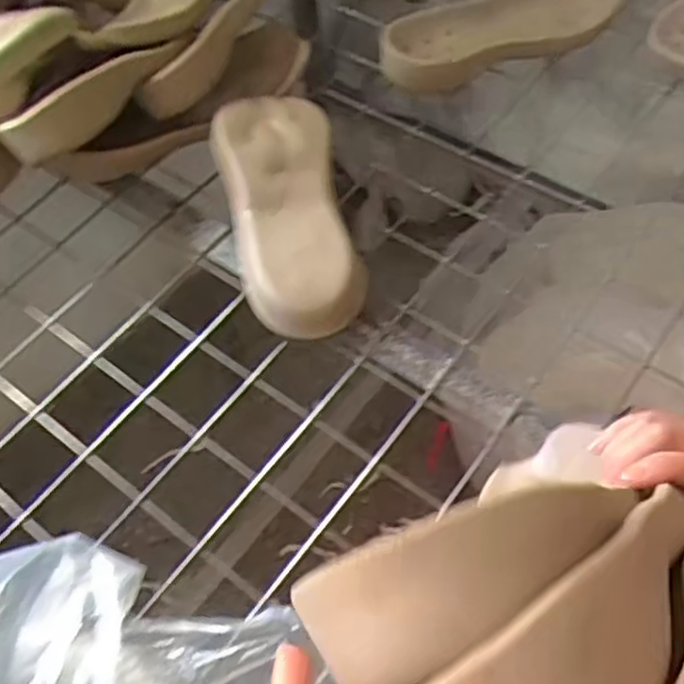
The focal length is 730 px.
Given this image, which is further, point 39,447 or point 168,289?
point 168,289

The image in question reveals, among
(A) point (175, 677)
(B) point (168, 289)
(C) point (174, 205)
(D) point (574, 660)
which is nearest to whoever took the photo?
(D) point (574, 660)

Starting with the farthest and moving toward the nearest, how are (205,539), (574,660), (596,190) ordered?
(596,190) > (205,539) > (574,660)

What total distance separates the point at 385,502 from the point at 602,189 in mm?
1306

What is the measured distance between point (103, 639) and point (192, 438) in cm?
17.5

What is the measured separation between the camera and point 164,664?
1.546ft

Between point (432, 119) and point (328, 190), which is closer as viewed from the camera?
point (328, 190)

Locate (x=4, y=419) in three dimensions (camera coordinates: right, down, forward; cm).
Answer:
(-28.8, 6.6, 62.6)

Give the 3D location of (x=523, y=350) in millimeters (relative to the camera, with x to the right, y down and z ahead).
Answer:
(230, 11, 927)

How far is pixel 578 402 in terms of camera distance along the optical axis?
3.037ft

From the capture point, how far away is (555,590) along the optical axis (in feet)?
0.714

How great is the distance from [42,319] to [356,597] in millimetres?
546

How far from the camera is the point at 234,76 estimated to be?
905 millimetres

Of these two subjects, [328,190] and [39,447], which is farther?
[328,190]

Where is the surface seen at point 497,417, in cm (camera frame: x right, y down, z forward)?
(12.5, 6.0, 58.6)

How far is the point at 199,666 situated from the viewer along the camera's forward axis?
1.519ft

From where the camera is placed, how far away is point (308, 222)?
2.052 ft

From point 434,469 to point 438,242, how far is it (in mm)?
1185

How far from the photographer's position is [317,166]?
27.46 inches

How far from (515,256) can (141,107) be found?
0.663 m

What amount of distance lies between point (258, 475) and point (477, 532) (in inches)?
14.67

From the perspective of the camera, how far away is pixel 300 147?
71.2 cm

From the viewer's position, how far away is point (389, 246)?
1.709 m
